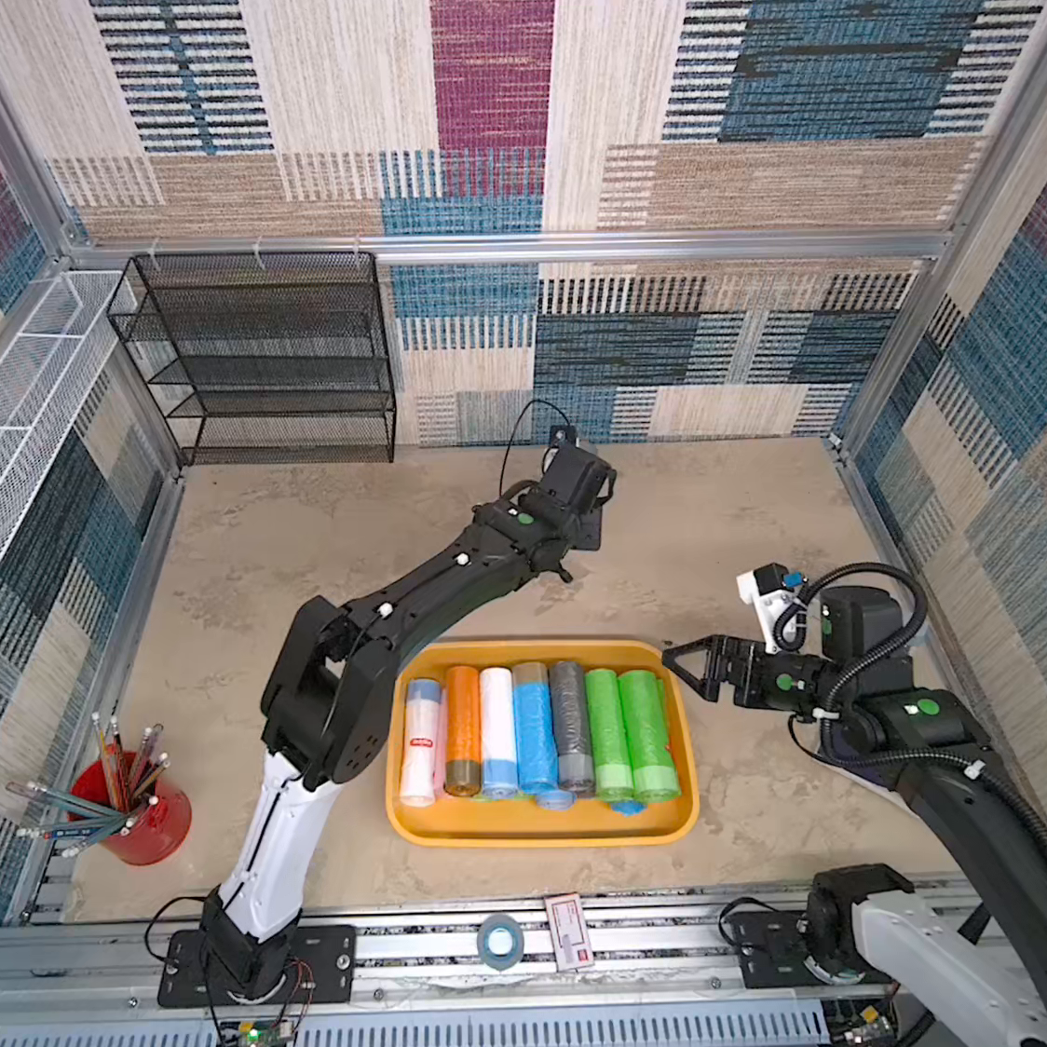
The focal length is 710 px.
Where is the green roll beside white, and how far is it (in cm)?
(612, 762), 81.1 cm
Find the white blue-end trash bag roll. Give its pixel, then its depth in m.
(497, 697), 0.861 m
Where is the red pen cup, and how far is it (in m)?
(120, 798), 0.790 m
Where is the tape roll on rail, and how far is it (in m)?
(500, 961), 0.745 m
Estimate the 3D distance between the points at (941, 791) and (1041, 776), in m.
0.493
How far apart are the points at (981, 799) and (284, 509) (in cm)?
97.5
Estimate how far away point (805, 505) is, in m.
1.158
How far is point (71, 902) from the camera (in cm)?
79.5
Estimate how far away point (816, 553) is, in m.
1.091
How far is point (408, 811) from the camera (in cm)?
84.3
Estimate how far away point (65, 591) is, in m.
0.956
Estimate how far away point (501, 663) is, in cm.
89.4
